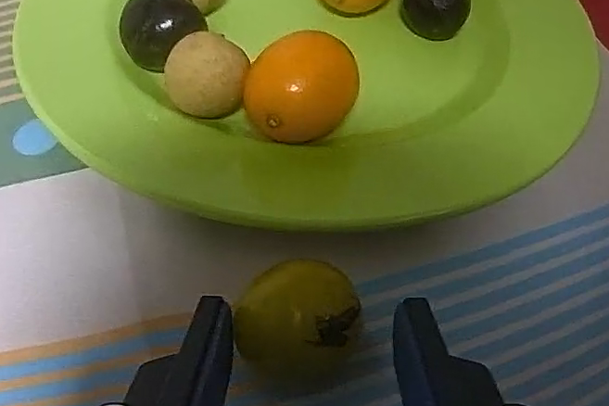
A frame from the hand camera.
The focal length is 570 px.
<question>Turning the camera which way, right or left, would succeed in moving the green plate at [450, 127] toward the centre of the frame?</question>
<answer>Right</answer>
<question>Which border of the frame, right or left, lies nearest the green plate at [450, 127]?</question>
<answer>Right</answer>
